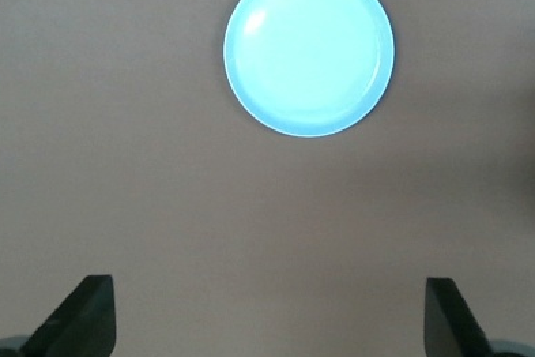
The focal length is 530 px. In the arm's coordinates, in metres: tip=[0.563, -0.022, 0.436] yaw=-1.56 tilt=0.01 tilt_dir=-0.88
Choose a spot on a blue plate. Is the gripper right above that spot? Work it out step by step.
Blue plate: at (308, 51)
Where the gripper would land: (292, 131)
Offset right in the image ≈ 0.019 m
Offset up in the image ≈ 0.089 m
Image right, in the arm's axes = (cos(yaw), sin(yaw)) = (cos(-1.56), sin(-1.56)) = (0.011, -1.000)
Image up, in the arm's axes = (-sin(yaw), cos(yaw)) = (1.000, 0.011)
Move = offset right × image right + offset up × image up = 0.019 × (0.011, -1.000) + 0.089 × (1.000, 0.011) = (0.089, -0.018) m
Goal = tip + move = (0.563, -0.022) + (0.089, -0.018) = (0.652, -0.040) m
Length of the move = √(0.089² + (-0.018)²) = 0.091 m
Lined up (within 0.02 m)? 0.091 ≥ 0.02, so no
